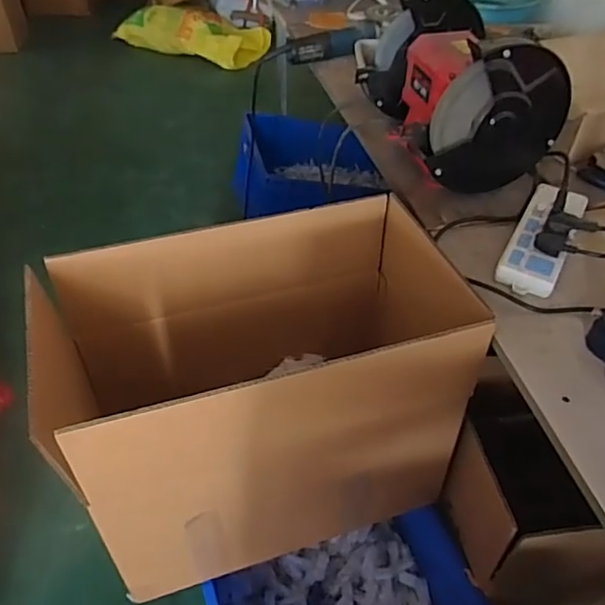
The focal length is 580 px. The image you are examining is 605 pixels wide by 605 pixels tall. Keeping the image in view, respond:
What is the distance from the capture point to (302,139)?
1.930 metres

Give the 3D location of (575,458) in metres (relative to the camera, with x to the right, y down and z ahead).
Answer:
(0.290, 0.166, 0.618)

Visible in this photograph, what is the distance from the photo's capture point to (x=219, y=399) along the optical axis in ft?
2.093

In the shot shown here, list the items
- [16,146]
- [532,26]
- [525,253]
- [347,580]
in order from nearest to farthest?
[525,253], [347,580], [532,26], [16,146]

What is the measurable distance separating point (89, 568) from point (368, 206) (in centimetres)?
87.7

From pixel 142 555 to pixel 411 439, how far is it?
432 mm

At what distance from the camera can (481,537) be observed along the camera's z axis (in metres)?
0.939

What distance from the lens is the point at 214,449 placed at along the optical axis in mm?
679

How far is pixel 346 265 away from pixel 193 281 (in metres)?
0.271

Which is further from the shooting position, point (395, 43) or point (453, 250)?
point (395, 43)

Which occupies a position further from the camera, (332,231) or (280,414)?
(332,231)

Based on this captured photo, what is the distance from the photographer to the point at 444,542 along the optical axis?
1097mm

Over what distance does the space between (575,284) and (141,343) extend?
0.690 meters

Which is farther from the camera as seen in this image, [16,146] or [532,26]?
[16,146]

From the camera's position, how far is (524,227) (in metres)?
0.867

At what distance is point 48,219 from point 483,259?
2.158 m

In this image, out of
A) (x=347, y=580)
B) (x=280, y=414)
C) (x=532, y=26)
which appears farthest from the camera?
(x=532, y=26)

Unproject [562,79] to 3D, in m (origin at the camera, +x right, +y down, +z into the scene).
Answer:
(0.372, -0.319, 0.835)

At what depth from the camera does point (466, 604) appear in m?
1.083

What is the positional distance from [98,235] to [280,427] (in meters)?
2.053

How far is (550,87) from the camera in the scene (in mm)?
850

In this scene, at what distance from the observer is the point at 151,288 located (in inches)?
35.06

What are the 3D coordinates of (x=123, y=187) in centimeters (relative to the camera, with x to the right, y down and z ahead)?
(-77.7, -49.9, 251.9)
